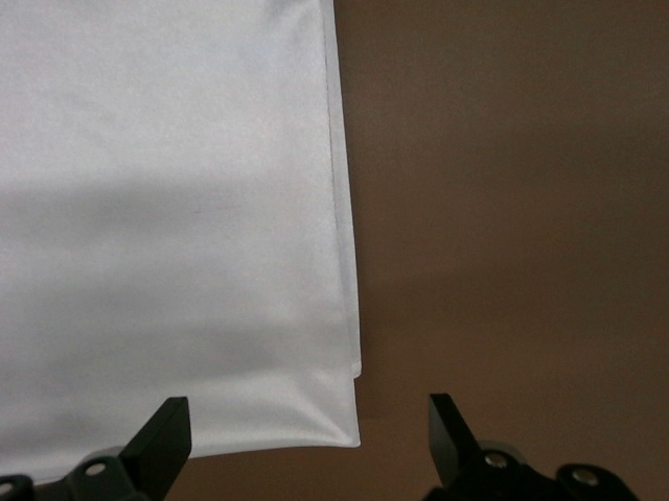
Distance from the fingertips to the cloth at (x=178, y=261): 12.0 centimeters.
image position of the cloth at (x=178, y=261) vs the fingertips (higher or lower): Higher.
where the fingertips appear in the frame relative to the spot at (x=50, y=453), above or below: Above.
